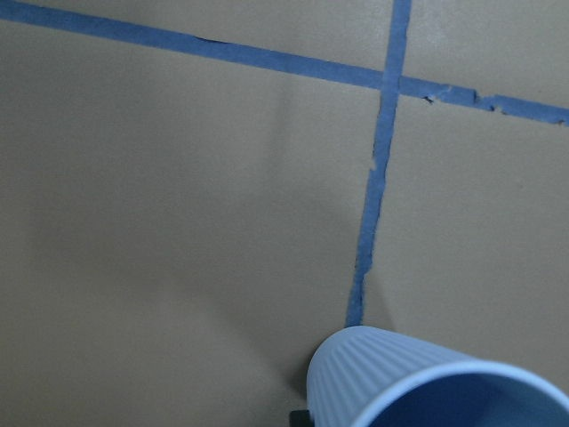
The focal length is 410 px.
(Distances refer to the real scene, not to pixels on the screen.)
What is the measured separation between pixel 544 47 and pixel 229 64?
0.174 metres

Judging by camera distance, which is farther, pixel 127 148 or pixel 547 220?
pixel 547 220

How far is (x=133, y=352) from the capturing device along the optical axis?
208 mm

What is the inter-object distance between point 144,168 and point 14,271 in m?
0.081

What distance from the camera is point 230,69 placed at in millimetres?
212

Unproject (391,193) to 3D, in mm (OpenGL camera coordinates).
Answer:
(57, 12, -220)

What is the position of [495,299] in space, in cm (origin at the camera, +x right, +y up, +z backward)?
(11.5, -4.6, -22.5)

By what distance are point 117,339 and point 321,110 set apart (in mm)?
156

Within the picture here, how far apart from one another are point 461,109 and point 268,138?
10.6cm

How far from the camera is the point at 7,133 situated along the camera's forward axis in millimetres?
203

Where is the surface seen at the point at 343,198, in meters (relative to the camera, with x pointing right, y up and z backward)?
(0.031, 0.009, -0.218)

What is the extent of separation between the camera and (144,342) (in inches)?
8.21

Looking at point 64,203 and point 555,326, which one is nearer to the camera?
point 64,203

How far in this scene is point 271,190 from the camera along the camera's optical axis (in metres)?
0.214

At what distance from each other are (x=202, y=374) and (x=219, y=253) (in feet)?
0.206

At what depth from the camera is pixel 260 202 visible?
8.42 inches

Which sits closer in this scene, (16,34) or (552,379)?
(16,34)

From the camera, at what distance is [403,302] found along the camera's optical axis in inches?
8.69

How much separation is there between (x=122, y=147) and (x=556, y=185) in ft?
0.766

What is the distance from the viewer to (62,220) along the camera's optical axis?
0.673 ft

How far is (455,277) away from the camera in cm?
22.3
